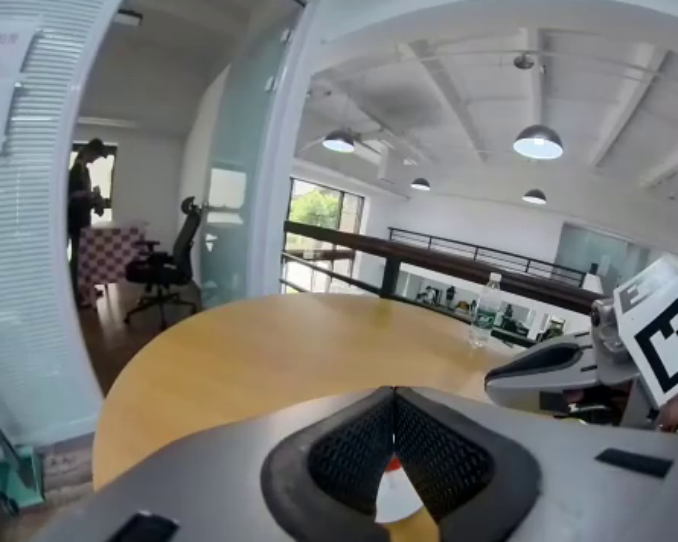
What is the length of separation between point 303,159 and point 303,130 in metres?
0.56

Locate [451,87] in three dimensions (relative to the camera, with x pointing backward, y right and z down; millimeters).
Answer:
(-2805, 1638, -2981)

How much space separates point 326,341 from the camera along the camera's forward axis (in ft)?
1.90

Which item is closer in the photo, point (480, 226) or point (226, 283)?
point (226, 283)

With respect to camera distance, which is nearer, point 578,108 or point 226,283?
point 226,283

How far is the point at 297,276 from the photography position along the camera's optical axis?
565.1cm

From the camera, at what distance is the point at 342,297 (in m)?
0.91

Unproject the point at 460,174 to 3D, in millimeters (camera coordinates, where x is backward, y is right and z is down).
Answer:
(-5343, 3174, -2667)

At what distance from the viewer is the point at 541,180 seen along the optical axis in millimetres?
4062

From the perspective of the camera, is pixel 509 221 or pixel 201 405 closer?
pixel 201 405

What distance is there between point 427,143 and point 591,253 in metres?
5.17

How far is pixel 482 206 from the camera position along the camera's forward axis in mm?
5231

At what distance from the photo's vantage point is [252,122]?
3.978 ft

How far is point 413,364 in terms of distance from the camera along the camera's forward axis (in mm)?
502

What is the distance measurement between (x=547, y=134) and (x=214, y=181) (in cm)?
284.8

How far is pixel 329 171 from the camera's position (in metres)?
4.78

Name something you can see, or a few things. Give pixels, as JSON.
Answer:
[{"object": "plate", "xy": [393, 500]}]

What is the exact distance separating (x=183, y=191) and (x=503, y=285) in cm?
379.1
